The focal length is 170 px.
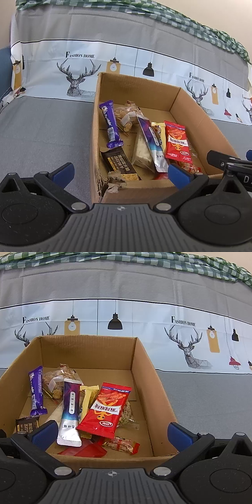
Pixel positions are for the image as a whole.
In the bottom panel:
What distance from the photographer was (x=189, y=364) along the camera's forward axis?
0.628 m

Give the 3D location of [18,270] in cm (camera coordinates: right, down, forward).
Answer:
(-43.2, -45.4, 47.9)

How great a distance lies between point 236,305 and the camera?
717 mm

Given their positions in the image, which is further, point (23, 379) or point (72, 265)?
point (72, 265)

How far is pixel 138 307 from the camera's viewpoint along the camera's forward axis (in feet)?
2.083

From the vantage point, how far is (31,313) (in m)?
0.561

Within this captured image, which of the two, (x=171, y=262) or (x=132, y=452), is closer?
(x=132, y=452)

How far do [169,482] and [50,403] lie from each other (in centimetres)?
35.5

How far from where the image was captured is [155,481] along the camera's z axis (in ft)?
0.168

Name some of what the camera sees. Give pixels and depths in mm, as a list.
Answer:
- purple-and-silver sachet [70,412]: 282 mm
- green checked cloth [115,257]: 548 mm
- open cardboard box [144,372]: 365 mm
- small red candy [121,445]: 266 mm
- purple bar [36,391]: 325 mm
- red packet [108,409]: 302 mm

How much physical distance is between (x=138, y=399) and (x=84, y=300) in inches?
17.84

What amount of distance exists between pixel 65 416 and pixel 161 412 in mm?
164

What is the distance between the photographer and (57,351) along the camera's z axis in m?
0.438

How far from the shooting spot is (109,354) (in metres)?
0.459

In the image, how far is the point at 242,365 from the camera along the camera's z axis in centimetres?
66.9

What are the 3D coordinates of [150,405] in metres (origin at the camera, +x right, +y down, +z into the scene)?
(0.046, 0.051, 0.308)

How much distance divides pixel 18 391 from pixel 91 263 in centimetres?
55.4

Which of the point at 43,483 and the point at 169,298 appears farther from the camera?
the point at 169,298
